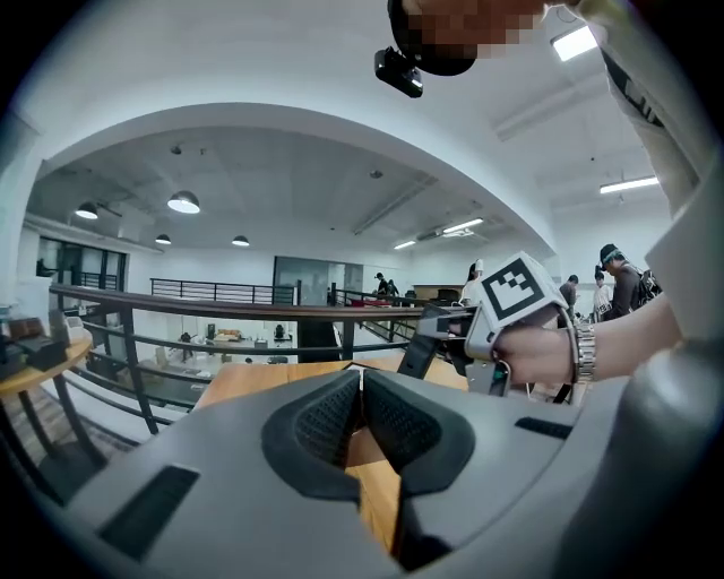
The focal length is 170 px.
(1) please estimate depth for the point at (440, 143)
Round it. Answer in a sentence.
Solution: The point at (440, 143) is at a depth of 1.2 meters.
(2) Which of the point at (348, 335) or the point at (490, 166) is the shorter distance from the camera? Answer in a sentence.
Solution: Of the point at (348, 335) and the point at (490, 166), nearest the camera position is the point at (348, 335).
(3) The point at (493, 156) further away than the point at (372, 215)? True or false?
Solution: false
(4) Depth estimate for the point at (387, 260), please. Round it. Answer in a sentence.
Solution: The range from the camera to the point at (387, 260) is 7.6 meters.
